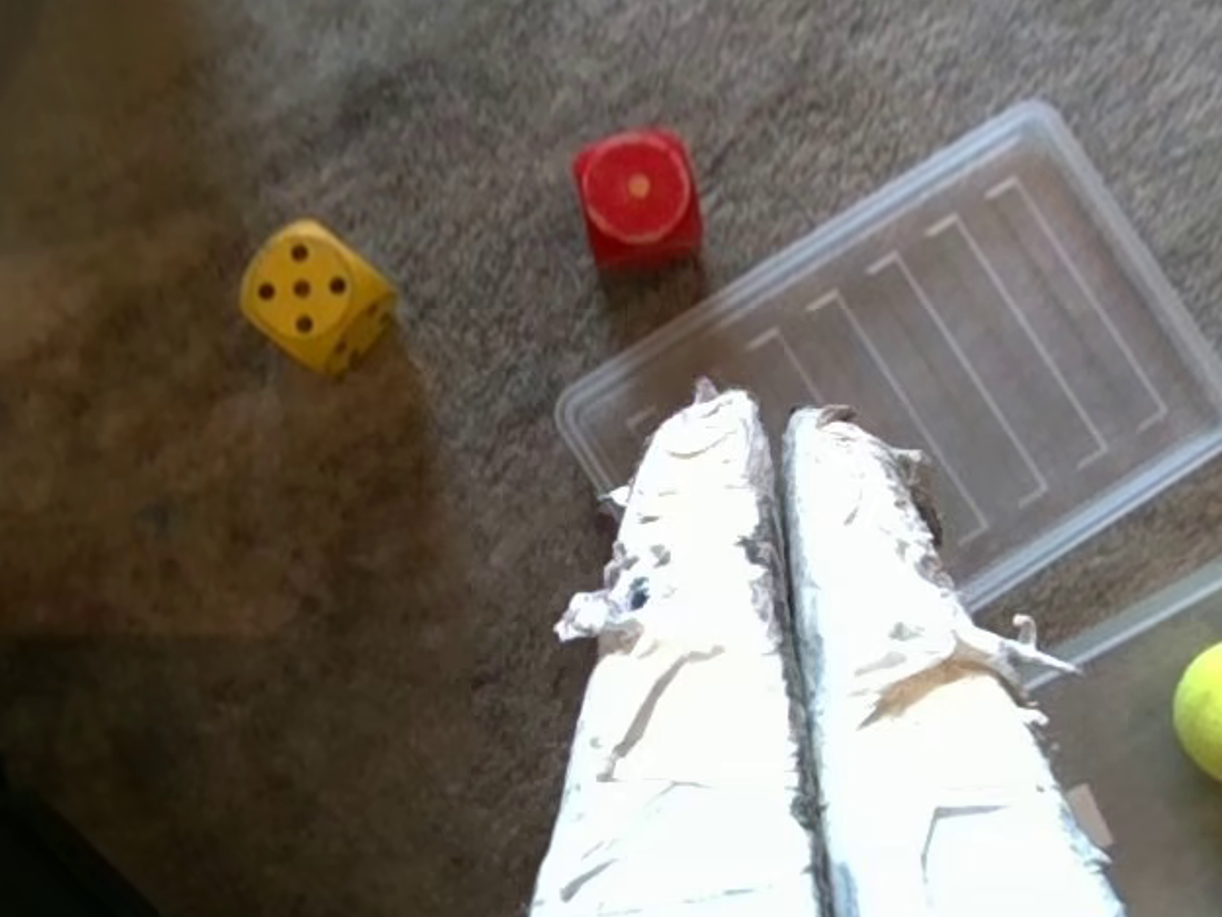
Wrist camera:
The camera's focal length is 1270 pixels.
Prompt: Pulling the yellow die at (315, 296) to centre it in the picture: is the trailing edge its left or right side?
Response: left

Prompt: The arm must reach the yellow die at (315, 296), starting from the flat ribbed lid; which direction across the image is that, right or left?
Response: left

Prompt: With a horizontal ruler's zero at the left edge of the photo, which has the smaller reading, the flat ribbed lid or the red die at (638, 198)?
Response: the red die

